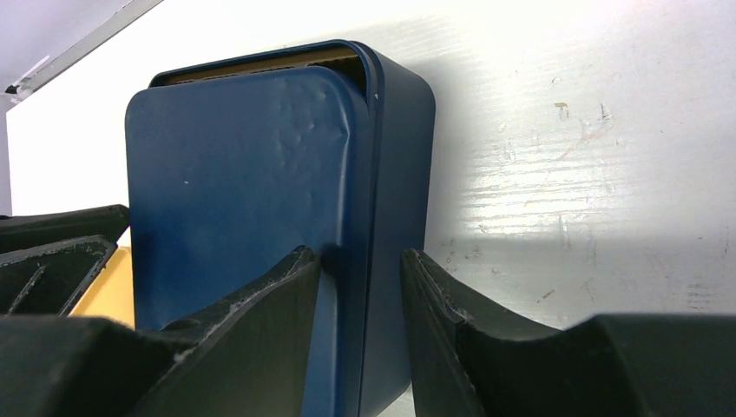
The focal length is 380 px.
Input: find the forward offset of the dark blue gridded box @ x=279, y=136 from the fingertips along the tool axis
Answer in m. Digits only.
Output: 0.047
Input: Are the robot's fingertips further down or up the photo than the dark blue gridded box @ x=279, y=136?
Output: down
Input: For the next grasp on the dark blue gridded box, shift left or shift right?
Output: left
